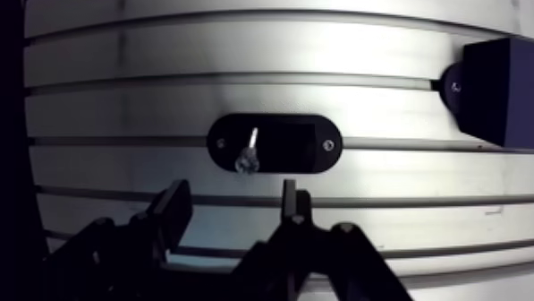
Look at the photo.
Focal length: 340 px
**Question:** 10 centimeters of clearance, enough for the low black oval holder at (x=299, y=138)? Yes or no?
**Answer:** Yes

